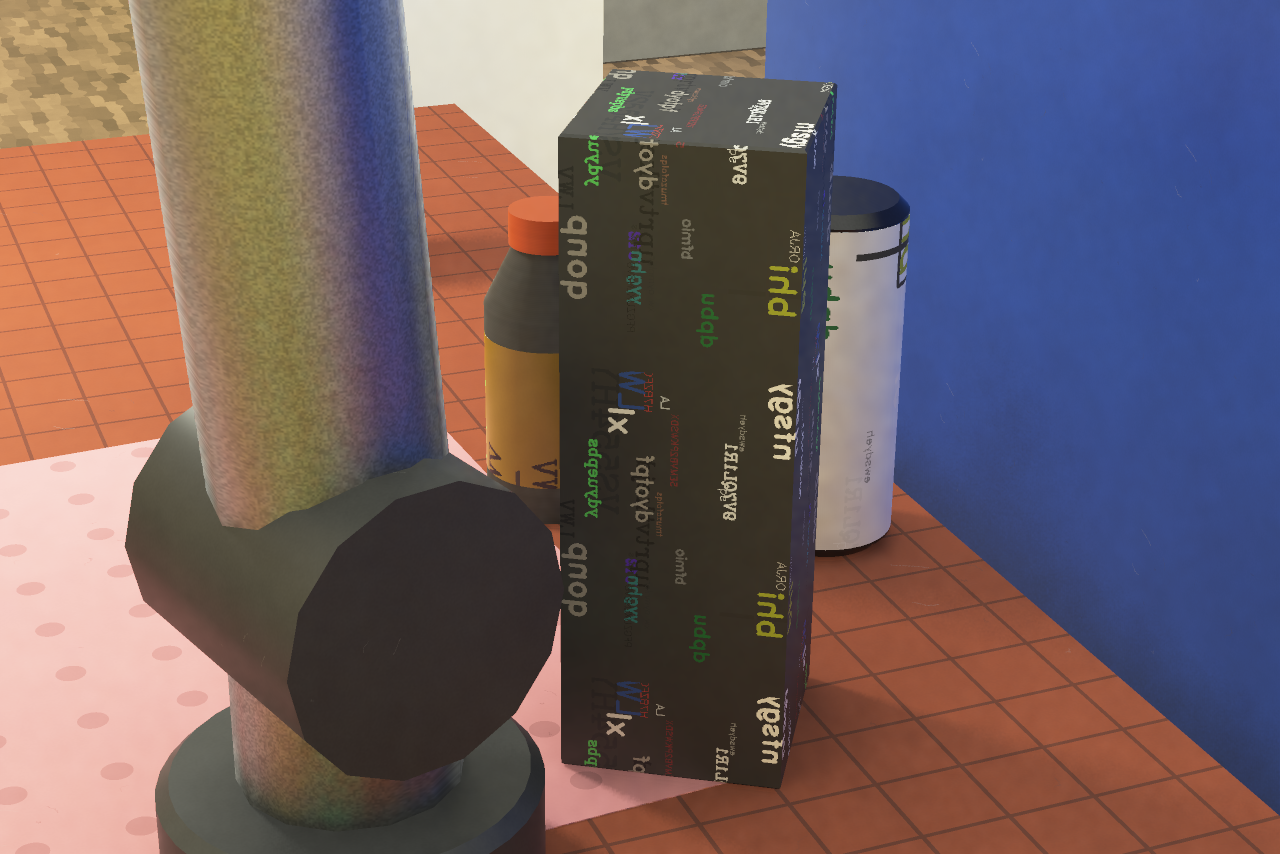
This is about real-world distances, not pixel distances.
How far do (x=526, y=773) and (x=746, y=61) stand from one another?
3228 millimetres

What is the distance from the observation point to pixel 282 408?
55.2 centimetres

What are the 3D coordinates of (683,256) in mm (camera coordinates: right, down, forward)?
(12, -48, 624)

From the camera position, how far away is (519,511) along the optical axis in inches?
22.88

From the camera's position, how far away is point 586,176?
2.034ft

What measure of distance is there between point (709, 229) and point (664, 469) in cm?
7.6

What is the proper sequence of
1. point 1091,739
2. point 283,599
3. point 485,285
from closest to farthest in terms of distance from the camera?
point 283,599 < point 1091,739 < point 485,285

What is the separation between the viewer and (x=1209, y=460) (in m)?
1.061

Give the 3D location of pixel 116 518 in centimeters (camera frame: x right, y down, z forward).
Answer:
(-20.0, 3.5, 85.4)

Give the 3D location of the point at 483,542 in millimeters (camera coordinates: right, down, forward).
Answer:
(-40, 30, 577)

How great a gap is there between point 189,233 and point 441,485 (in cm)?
8.8

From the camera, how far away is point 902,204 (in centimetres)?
79.3

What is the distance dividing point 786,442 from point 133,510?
18.4 cm

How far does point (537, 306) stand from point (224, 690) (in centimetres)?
18.4

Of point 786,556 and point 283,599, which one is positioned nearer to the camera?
point 283,599

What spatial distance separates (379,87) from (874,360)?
31.2cm

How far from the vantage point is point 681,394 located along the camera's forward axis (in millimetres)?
641

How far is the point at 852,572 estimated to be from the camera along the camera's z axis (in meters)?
0.821

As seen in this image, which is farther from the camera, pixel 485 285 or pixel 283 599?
pixel 485 285

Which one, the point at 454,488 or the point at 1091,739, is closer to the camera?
the point at 454,488

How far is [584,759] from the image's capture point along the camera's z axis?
0.698 m

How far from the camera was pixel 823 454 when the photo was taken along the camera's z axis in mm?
810

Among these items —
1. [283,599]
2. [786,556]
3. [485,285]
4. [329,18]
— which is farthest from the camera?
[485,285]
